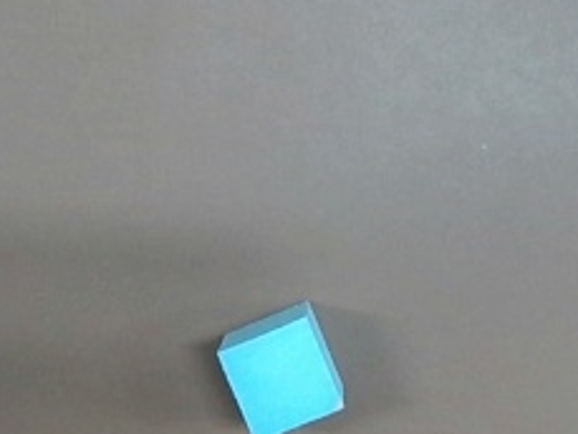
the light blue block @ x=278, y=364 - width (cm): 6.2
